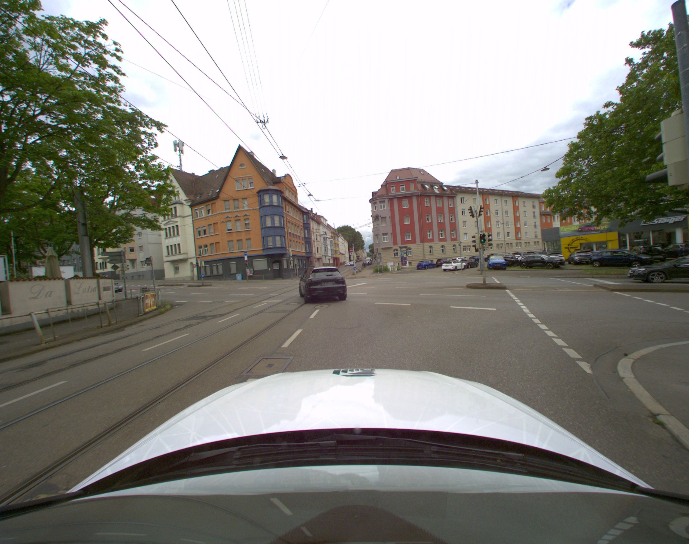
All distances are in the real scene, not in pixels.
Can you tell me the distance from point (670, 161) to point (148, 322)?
14.4 m

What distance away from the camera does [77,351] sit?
659cm

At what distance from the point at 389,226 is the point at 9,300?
49.1 metres

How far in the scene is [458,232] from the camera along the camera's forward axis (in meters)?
56.2

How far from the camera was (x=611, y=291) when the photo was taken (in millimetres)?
11320

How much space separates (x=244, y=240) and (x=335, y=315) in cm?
3888

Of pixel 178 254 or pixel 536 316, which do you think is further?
pixel 178 254

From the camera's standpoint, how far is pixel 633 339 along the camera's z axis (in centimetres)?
523

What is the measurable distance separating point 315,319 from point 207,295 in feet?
53.3

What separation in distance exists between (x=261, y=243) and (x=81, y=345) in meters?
37.0

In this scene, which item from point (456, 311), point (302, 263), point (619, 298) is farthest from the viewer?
point (302, 263)

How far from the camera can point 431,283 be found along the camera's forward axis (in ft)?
61.1

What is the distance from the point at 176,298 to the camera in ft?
69.5

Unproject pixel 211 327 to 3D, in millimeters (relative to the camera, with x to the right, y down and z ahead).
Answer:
(-4092, 1682, 8107)

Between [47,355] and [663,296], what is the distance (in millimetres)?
19868

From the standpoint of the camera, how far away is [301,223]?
57871 millimetres

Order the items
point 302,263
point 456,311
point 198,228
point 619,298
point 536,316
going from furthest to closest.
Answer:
point 302,263 > point 198,228 > point 619,298 > point 456,311 > point 536,316

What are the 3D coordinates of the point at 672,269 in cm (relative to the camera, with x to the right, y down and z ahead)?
(1804, -12, 1388)

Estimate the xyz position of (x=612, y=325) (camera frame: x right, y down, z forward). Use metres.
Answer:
(6.67, 1.32, 6.35)

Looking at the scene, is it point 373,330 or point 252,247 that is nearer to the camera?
point 373,330

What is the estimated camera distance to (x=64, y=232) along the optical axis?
24.7 meters

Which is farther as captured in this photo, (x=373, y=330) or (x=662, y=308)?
(x=662, y=308)

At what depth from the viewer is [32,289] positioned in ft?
34.4
